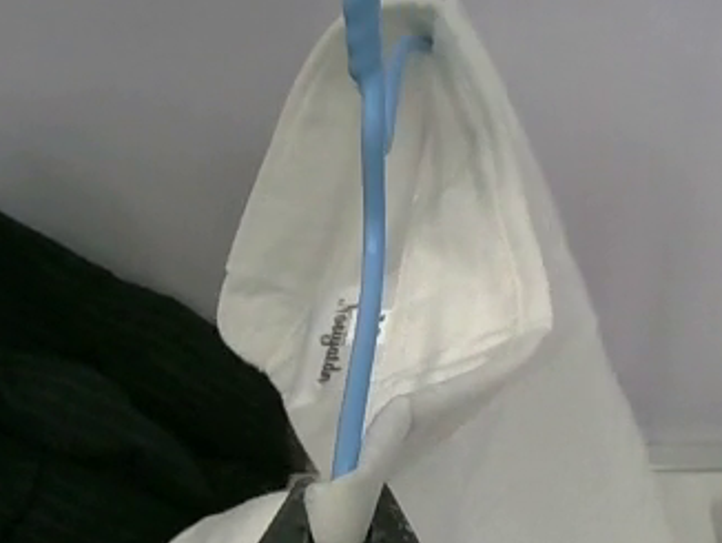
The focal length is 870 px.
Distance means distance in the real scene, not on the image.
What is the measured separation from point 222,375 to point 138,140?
0.165 meters

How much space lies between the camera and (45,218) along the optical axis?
0.519m

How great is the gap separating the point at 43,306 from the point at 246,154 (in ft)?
0.467

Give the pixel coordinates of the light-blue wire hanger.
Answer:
[373, 178]

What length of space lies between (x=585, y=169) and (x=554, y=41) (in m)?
0.077

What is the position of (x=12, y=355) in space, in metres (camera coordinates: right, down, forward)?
(-0.192, 0.047, 0.474)

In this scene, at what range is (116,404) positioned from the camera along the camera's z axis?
0.505m

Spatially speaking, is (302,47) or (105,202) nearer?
(302,47)

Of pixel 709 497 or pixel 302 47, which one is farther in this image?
pixel 709 497

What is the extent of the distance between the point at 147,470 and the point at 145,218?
0.502 ft

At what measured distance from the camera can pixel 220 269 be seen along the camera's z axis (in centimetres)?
53.7

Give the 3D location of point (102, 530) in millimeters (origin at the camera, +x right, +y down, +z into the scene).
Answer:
(-158, 158, 514)

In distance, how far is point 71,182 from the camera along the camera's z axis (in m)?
0.501

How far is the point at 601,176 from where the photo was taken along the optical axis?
0.475 metres

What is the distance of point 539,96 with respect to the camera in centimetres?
44.6

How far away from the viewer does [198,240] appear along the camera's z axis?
524 millimetres

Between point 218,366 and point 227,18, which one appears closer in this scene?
point 227,18

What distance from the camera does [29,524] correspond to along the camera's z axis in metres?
0.472
